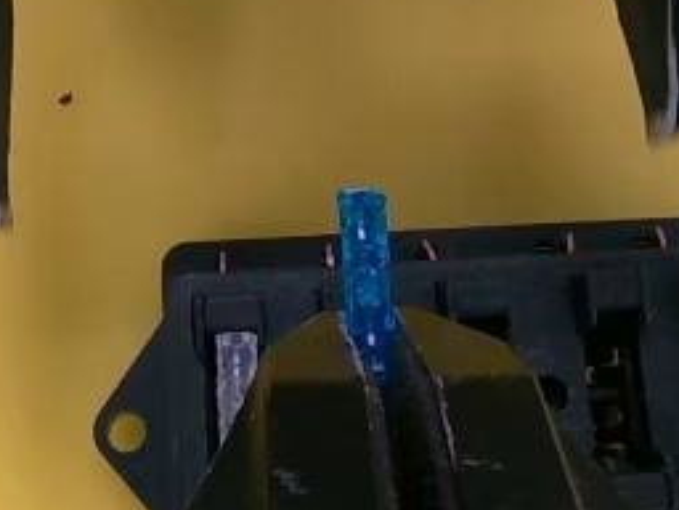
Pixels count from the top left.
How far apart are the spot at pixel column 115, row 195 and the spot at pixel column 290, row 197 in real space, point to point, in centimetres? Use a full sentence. Going straight from the spot at pixel column 115, row 195 to the spot at pixel column 290, row 197 covers 2.6 cm.
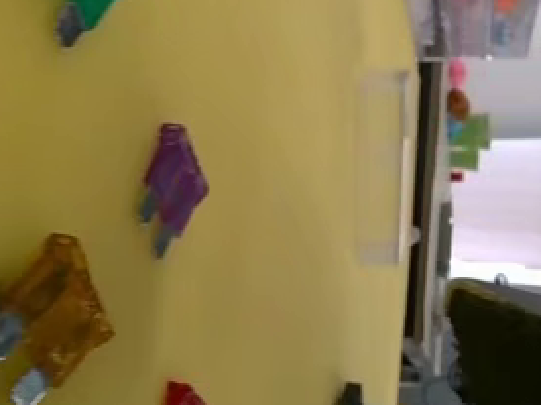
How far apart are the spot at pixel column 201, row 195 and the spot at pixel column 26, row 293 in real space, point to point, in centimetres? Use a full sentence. Going straight from the spot at pixel column 201, row 195 to the spot at pixel column 26, row 293 covers 6.1 cm.
